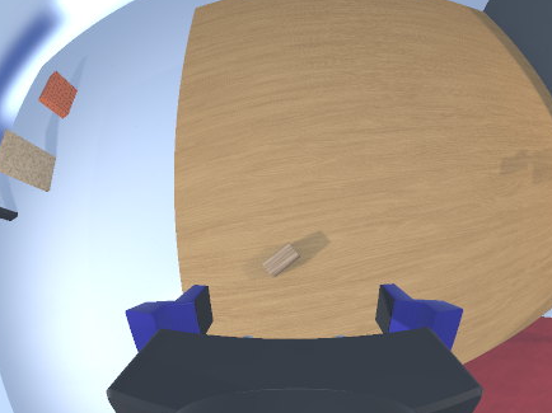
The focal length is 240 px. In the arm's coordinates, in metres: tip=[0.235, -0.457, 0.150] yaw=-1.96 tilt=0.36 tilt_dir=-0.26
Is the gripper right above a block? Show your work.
Block: pixel (281, 259)
Where the gripper would land: (301, 285)
Gap right in the picture ≈ -0.026 m
Gap up in the picture ≈ 0.038 m
Picture right, in the arm's axes = (cos(yaw), sin(yaw)) = (cos(-1.96), sin(-1.96)) = (-0.379, -0.925)
Picture up, in the arm's axes = (-sin(yaw), cos(yaw)) = (0.925, -0.379)
Move = gap right × picture right + gap up × picture up = -0.026 × (-0.379, -0.925) + 0.038 × (0.925, -0.379) = (0.045, 0.010) m
New position = tip + move = (0.235, -0.457) + (0.045, 0.010) = (0.280, -0.447) m
Length of the move = √(0.045² + 0.010²) = 0.046 m
Lined up (within 0.02 m)? 0.046 ≥ 0.02, so no
